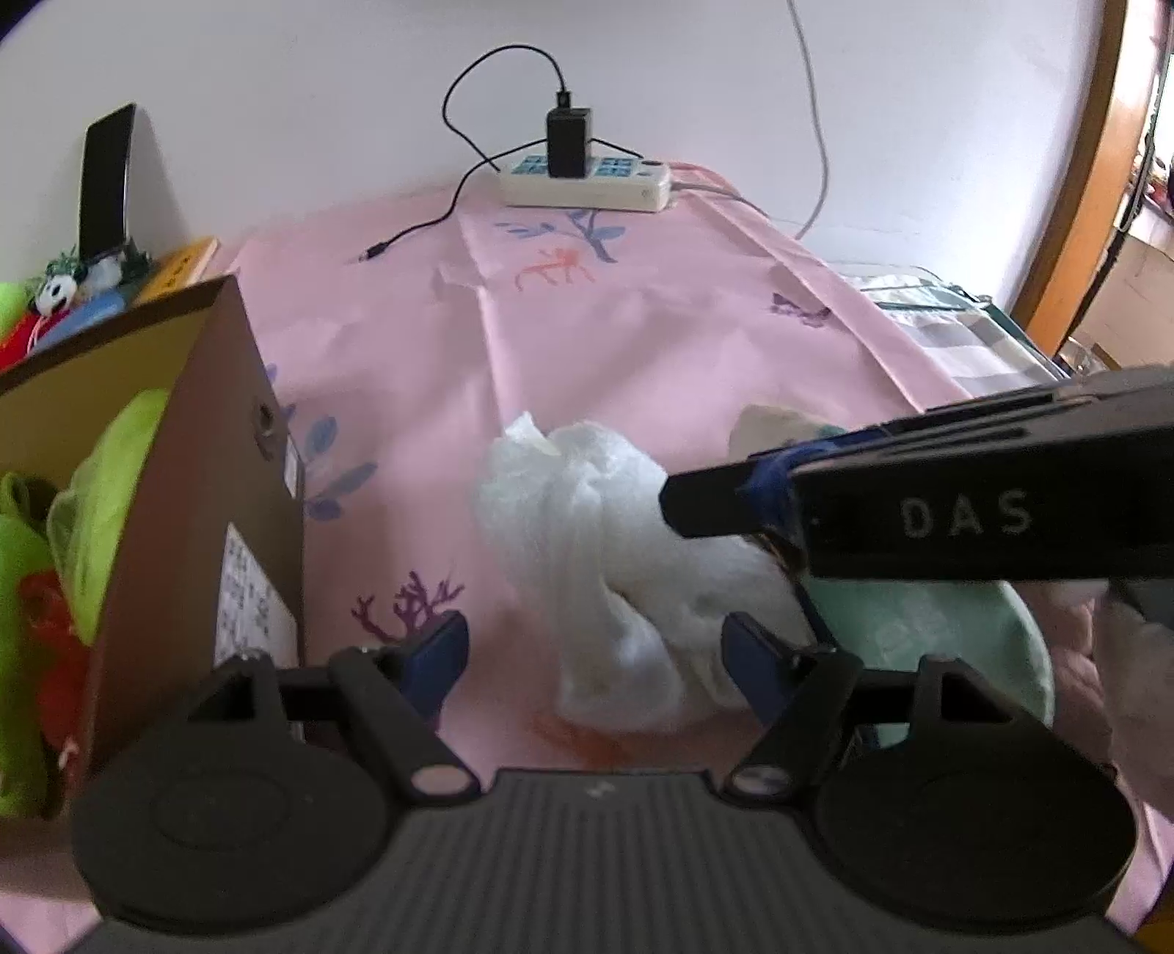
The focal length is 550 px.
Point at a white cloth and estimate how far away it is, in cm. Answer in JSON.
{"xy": [642, 667], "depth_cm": 14.3}
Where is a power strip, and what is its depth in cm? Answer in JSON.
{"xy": [621, 183], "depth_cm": 46.1}
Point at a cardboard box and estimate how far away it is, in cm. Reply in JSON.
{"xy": [213, 521], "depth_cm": 12.9}
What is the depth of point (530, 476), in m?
0.170
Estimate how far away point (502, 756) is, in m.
0.164
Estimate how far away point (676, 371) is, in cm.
29.4
